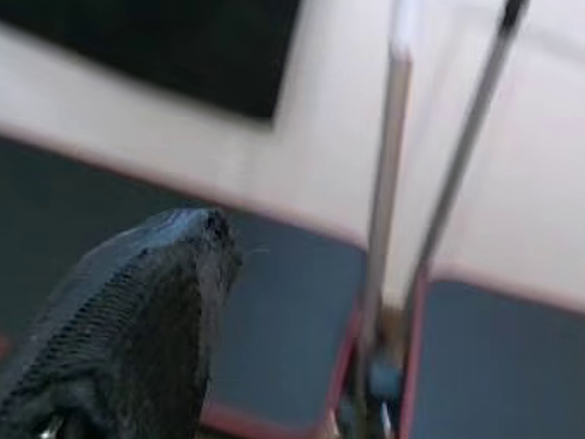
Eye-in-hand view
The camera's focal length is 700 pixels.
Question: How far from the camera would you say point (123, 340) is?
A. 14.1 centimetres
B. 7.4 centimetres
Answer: B

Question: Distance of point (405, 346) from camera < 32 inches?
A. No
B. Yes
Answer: B

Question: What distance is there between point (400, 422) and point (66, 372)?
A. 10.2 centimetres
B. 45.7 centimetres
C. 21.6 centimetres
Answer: B

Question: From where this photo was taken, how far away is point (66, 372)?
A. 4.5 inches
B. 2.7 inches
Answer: B

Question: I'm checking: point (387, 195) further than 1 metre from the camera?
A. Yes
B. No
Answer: B

